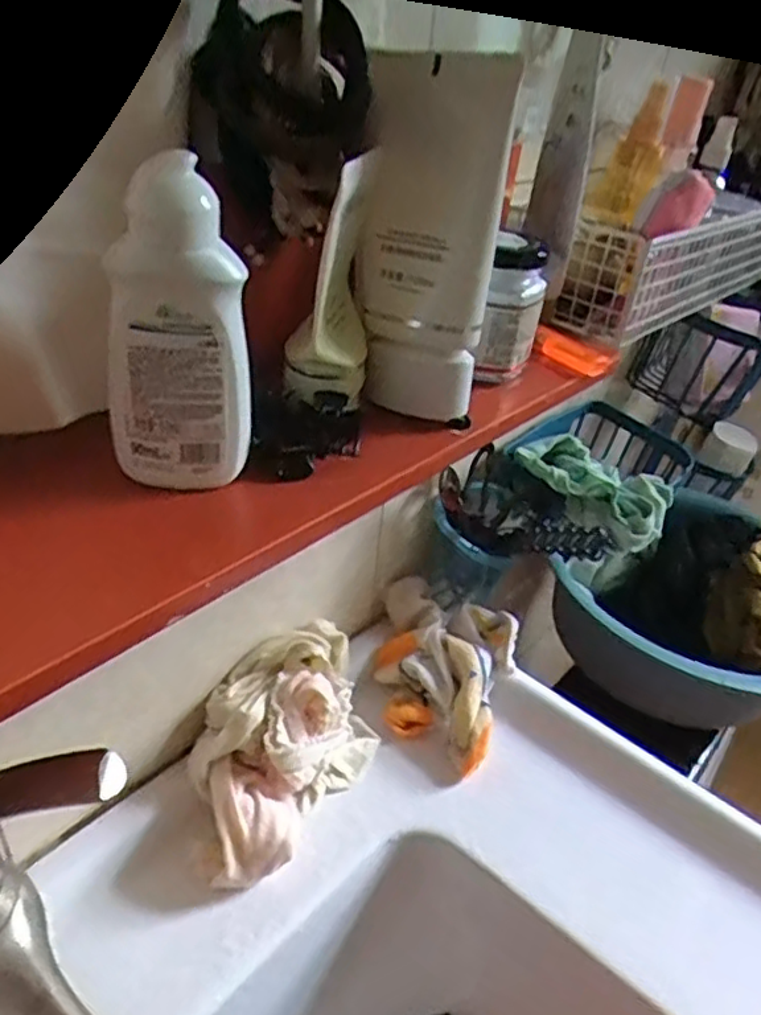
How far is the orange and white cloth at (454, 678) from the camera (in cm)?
57.9
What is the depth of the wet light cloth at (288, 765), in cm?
49.3
